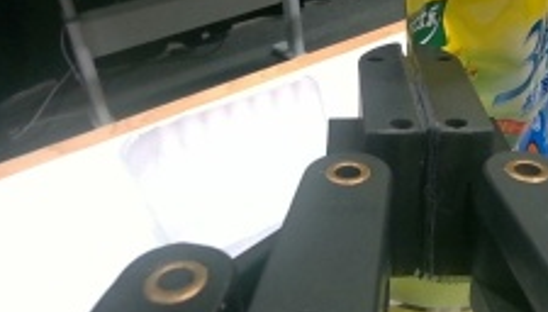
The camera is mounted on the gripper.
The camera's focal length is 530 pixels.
* **estimated depth of point (132, 113) (millimeters):** 1965
* **point (76, 252) camera distance (millimeters):** 370
* **front-most of point (45, 264), point (461, 247):** point (461, 247)
* **nearer to lens (point (468, 240) / point (8, 25)):** point (468, 240)
* **depth to point (179, 1) (millimeters):** 1846
* **direct distance point (8, 25)–point (76, 252) (millimeters):** 1811
